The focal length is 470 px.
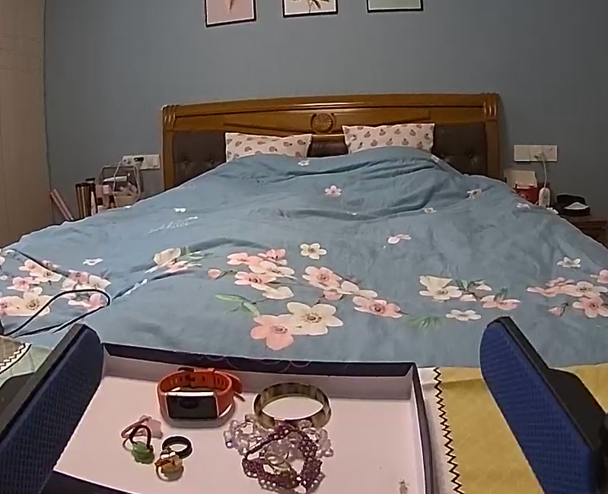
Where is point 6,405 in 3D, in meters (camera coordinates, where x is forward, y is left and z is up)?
(0.075, 0.058, -0.033)

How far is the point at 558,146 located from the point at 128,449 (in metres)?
2.500

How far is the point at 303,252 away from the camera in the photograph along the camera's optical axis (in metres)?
1.029

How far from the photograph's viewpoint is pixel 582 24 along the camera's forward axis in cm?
199.6

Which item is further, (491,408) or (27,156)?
(27,156)

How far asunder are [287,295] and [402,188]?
1.146m

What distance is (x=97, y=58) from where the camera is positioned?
252.4cm

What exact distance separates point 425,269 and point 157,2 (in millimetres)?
2299

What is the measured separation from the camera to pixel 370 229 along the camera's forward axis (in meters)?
1.344

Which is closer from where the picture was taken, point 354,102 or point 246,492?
point 246,492

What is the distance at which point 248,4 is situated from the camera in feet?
7.525

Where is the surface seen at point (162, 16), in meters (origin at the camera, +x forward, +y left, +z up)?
(2.388, 0.823, 1.327)

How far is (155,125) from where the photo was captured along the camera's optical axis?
2561 millimetres

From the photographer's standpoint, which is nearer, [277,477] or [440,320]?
[277,477]

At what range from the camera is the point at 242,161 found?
2.153 m

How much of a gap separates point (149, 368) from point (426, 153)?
1850 mm

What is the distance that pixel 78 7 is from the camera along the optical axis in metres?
2.460
